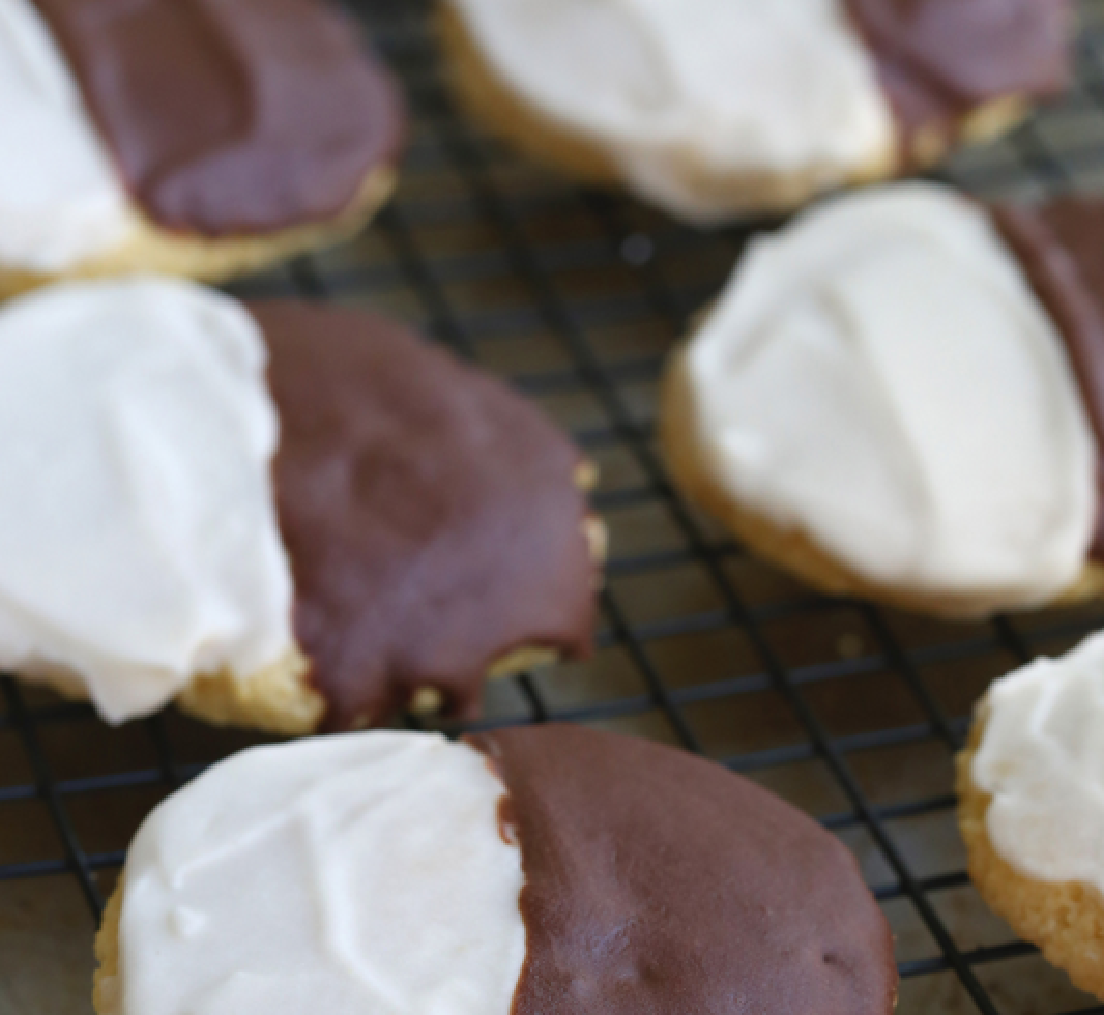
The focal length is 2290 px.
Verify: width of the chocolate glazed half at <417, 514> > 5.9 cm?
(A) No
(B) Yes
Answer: (A) No
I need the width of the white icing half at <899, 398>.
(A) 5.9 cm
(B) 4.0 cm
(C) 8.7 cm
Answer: (B) 4.0 cm
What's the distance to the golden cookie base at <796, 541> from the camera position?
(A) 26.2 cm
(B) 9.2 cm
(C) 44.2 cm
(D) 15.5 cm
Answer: (A) 26.2 cm
